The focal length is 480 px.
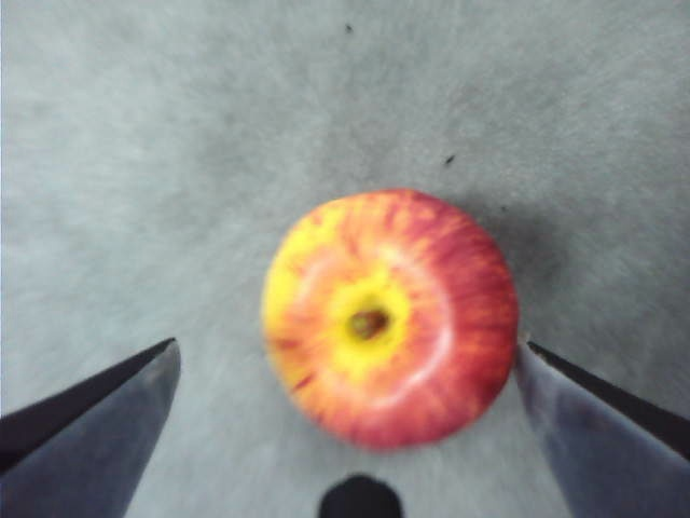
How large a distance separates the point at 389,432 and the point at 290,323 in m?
0.04

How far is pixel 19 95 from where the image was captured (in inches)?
8.65

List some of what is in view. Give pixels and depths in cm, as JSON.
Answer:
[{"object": "apple", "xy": [390, 315], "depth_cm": 11.8}]

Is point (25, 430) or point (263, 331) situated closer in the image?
point (25, 430)

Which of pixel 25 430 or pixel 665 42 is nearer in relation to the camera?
pixel 25 430

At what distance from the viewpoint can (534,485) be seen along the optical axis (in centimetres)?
15.8

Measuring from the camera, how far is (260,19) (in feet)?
0.67

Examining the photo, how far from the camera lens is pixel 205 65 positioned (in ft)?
0.67

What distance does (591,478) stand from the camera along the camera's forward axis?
10.0 centimetres

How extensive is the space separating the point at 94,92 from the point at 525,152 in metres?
0.18

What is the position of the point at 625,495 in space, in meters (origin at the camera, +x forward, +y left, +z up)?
(0.090, -0.050, -0.044)

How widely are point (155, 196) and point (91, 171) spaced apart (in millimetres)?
33

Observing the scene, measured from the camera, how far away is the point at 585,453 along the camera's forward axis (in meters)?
0.10

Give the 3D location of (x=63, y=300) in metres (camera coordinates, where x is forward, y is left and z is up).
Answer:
(0.200, 0.119, -0.018)

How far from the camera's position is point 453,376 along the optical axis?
111 mm

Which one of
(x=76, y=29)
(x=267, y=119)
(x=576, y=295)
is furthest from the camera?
(x=76, y=29)

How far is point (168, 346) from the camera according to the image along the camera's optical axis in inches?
4.74

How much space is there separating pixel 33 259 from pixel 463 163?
18.0cm
